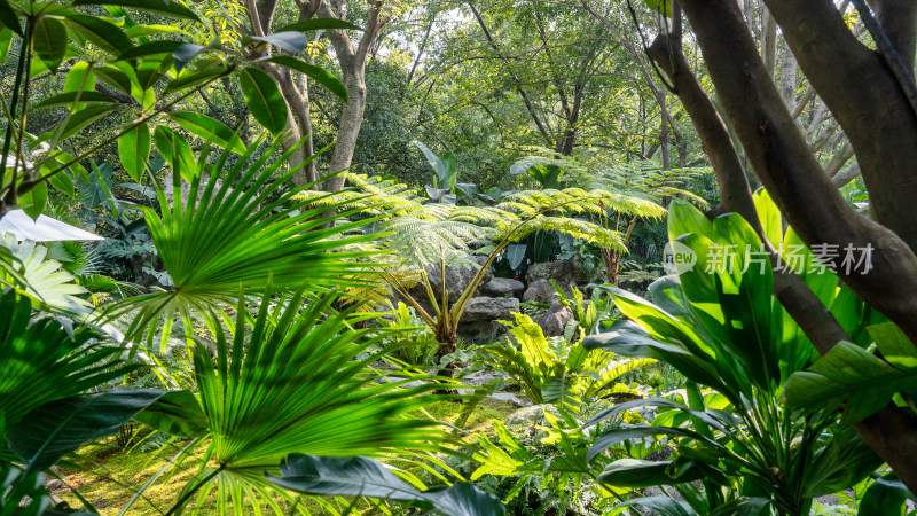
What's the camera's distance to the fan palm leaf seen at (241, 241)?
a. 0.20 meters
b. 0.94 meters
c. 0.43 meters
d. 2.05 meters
d. 2.05 meters

